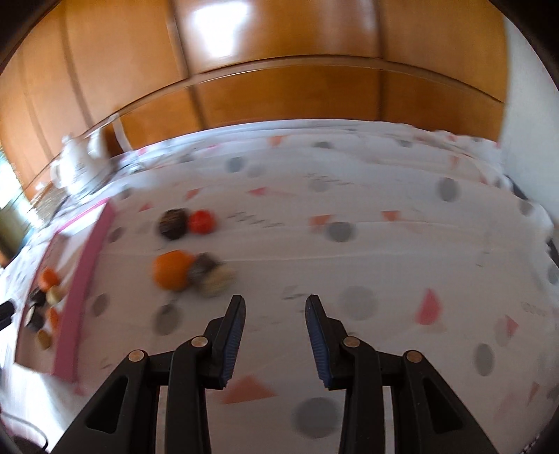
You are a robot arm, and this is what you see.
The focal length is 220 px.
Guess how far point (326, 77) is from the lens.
Roughly 12.2 in
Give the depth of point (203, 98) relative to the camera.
Roughly 14.4 in
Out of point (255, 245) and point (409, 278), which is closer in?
Point (409, 278)
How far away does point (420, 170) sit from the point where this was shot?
Roughly 8.4 in
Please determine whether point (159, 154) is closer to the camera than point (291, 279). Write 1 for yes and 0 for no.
0
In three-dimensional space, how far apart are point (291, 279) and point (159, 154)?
Roughly 18.2 in
